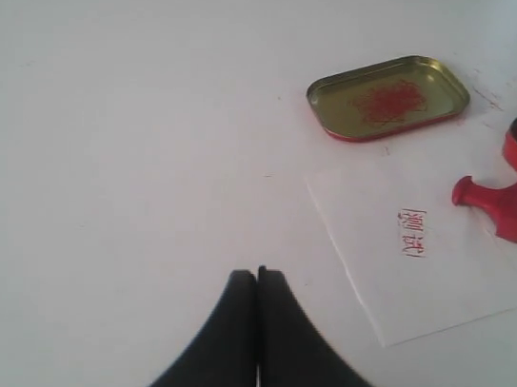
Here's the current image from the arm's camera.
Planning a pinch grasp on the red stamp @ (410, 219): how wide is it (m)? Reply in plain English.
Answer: About 0.017 m across.
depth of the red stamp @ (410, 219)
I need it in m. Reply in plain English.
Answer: 0.333 m or so.
